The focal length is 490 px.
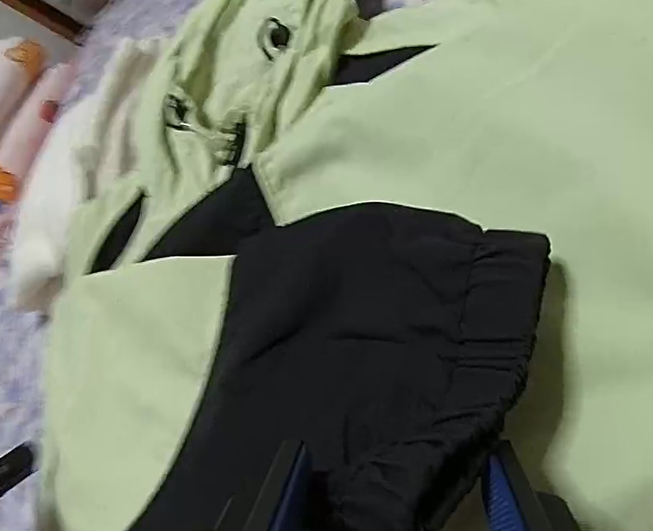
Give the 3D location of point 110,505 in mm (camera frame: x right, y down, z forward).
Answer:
(-156, 157, 282)

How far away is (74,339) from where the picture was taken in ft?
1.200

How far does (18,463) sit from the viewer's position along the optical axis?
0.968ft

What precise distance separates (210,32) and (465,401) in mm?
386

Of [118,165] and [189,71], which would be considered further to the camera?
[118,165]

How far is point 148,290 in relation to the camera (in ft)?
0.994

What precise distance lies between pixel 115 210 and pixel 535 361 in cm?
34.7

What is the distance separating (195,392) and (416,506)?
18.5 cm

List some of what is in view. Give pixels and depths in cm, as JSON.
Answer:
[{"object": "black cuff", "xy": [417, 479], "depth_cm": 10.8}, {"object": "light green jacket", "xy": [632, 161], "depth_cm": 13.1}]

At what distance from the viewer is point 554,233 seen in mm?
146

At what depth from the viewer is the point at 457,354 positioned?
0.141 meters

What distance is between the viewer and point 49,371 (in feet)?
1.331

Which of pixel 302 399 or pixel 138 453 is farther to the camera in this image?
pixel 138 453

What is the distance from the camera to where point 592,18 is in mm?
166

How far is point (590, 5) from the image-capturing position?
0.556ft

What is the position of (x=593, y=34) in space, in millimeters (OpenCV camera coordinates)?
(104, -100, 163)

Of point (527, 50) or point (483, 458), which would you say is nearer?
point (483, 458)

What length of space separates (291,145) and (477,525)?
0.203 metres
